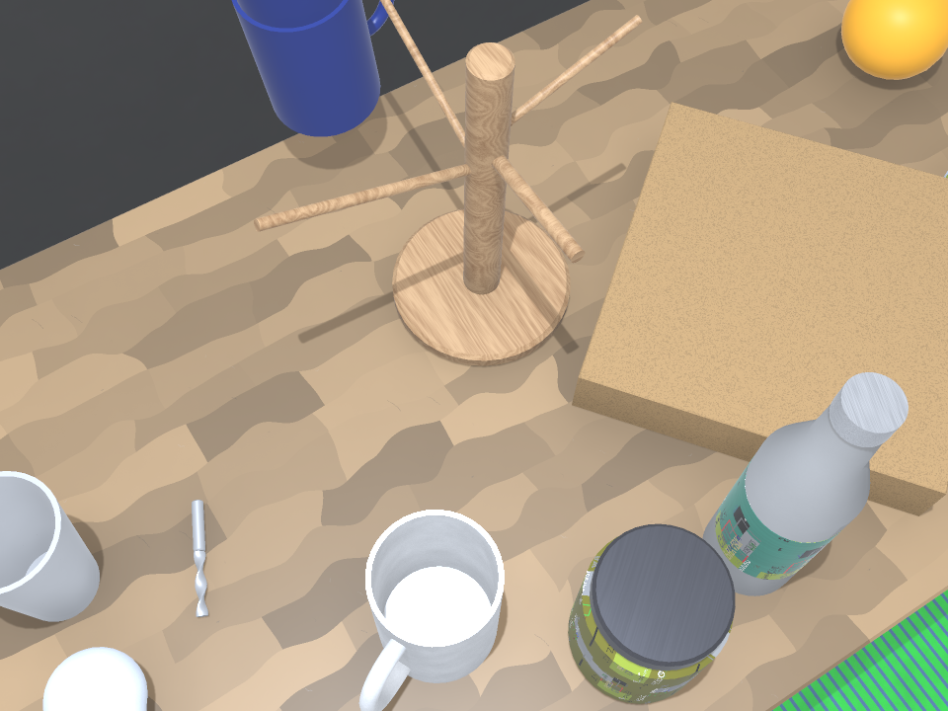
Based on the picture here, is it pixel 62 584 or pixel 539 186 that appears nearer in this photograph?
pixel 62 584

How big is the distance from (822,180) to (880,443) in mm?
327

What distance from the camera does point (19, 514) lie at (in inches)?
24.73

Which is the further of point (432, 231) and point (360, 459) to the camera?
point (432, 231)

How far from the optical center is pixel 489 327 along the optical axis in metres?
0.74

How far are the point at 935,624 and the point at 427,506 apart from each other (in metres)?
1.09

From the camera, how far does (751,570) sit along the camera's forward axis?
628 millimetres

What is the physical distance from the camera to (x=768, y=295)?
717mm

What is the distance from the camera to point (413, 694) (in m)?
0.64

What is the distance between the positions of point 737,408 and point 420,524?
224 mm

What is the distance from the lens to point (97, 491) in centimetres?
69.6

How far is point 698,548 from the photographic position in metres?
0.57

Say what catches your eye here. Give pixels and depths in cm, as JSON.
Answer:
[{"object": "box", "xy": [777, 297], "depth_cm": 71.6}, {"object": "mug", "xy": [431, 600], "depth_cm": 66.3}]

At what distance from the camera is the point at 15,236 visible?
1.00 m

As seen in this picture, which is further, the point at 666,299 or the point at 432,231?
the point at 432,231

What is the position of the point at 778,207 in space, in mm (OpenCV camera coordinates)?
(214, -104, 749)

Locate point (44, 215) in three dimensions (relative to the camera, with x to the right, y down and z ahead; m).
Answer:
(-0.403, -0.131, 1.003)

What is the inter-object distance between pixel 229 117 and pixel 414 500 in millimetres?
507
